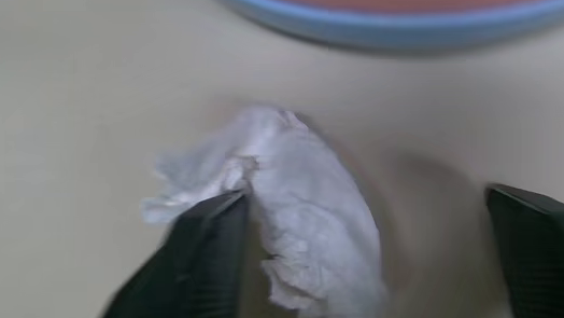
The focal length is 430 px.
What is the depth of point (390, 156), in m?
0.118
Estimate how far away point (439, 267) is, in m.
0.102
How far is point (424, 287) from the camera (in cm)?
9.9
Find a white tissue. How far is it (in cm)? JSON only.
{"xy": [320, 233], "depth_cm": 9.6}
